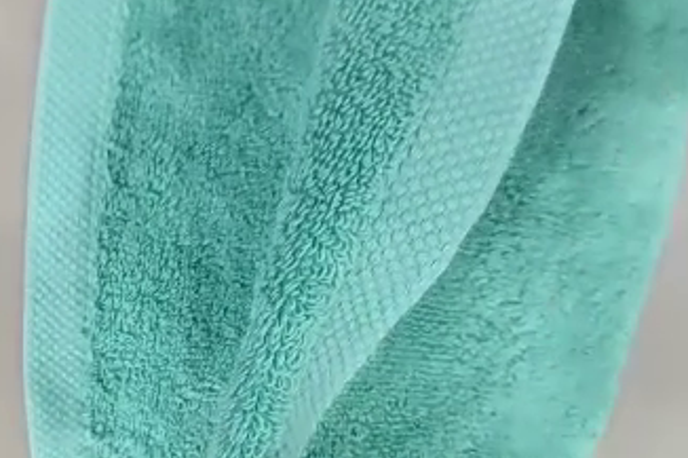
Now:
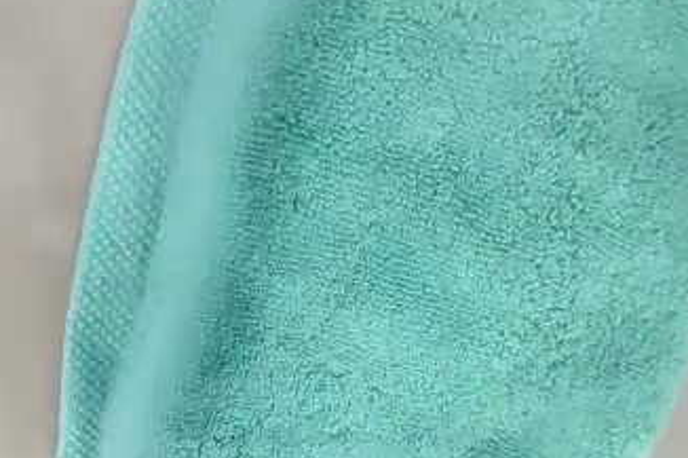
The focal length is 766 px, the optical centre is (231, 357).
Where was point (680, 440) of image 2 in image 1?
[659, 414]
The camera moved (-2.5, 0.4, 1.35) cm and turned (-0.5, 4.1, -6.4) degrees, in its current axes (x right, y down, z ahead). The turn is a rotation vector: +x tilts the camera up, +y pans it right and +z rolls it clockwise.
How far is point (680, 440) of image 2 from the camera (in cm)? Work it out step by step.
Same point in image 1: (659, 414)
Lens distortion: too large to triangulate
Depth by eye ≈ 21.7 cm
